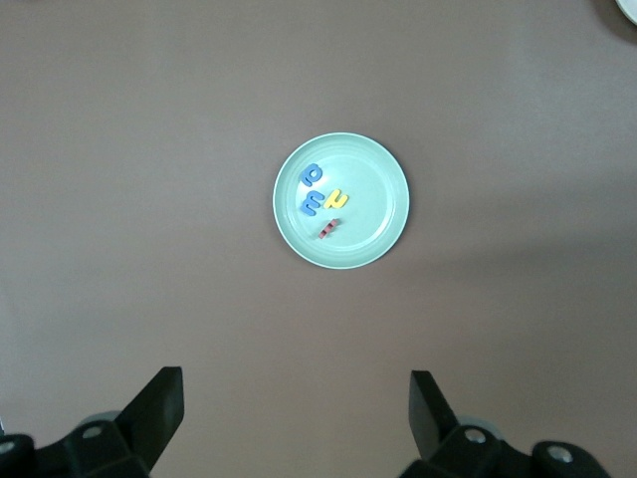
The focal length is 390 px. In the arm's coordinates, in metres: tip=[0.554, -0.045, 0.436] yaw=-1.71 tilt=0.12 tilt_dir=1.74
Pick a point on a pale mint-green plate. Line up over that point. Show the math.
Pale mint-green plate: at (383, 169)
Spot straight below the gripper: (347, 248)
Gap right in the picture ~ 0.055 m
Gap up in the picture ~ 0.117 m
Picture right, in the arm's axes = (cos(yaw), sin(yaw)) = (cos(-1.71), sin(-1.71)) = (-0.139, -0.990)
Picture up, in the arm's axes = (-sin(yaw), cos(yaw)) = (0.990, -0.139)
Move = gap right * picture right + gap up * picture up = 0.055 * (-0.139, -0.990) + 0.117 * (0.990, -0.139) = (0.108, -0.071) m
New position = tip + move = (0.554, -0.045) + (0.108, -0.071) = (0.662, -0.116) m
Length of the move = sqrt(0.108**2 + (-0.071)**2) = 0.129 m
Lined up before moving (within 0.02 m)? 0.129 >= 0.02, so no
